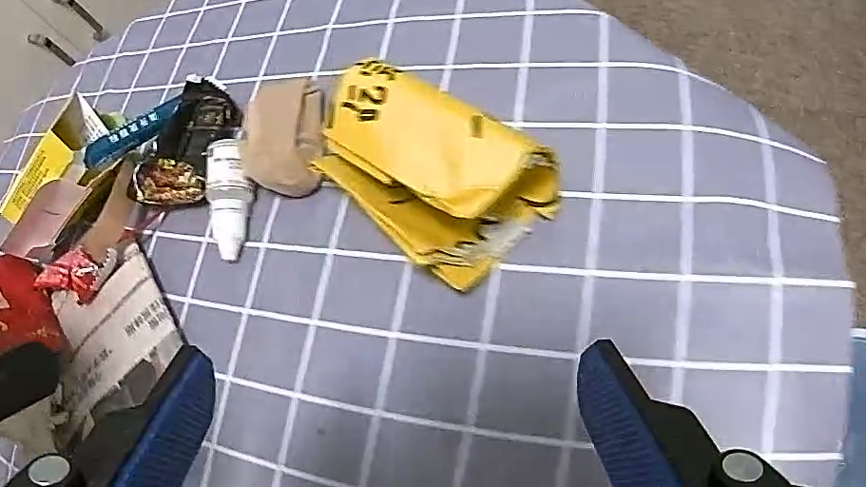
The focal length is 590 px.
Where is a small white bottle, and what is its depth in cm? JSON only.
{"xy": [228, 192], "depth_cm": 28.0}
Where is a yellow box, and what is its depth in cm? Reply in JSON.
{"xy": [43, 164], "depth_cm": 28.2}
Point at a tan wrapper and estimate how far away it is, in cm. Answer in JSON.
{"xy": [280, 140], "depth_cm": 27.6}
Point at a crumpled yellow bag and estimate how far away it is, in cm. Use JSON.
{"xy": [442, 173], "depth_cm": 21.0}
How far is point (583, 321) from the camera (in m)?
0.214
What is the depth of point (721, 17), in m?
1.019
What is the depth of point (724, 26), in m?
1.010
